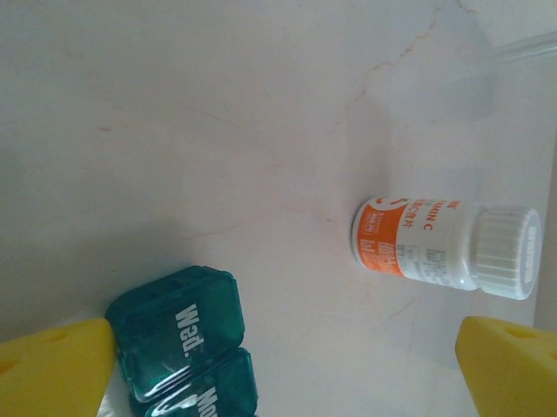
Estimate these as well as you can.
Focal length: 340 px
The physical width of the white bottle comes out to four centimetres.
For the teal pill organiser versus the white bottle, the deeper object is the white bottle.
